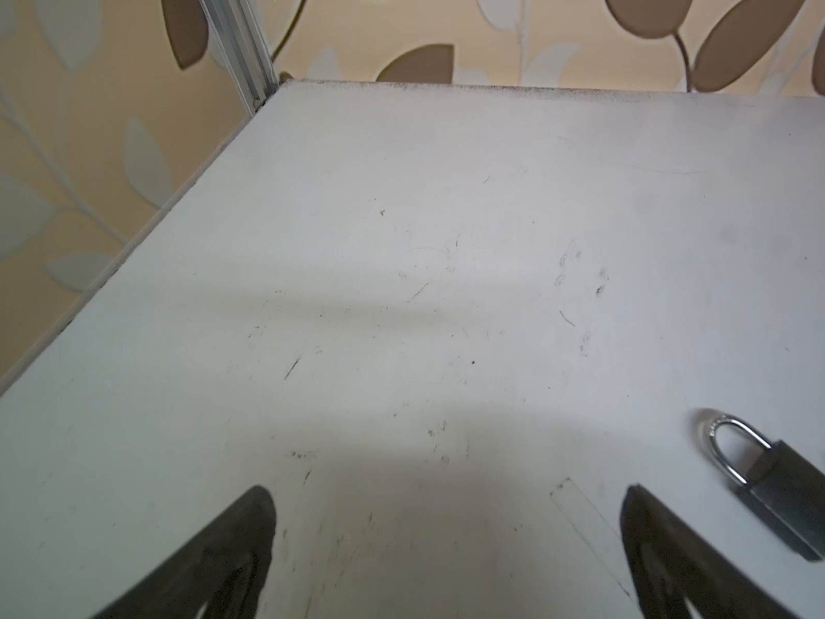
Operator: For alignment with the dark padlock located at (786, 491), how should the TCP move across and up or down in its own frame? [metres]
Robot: 0.135 to the right, 0.034 down
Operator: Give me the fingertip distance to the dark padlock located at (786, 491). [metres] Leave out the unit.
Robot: 0.142
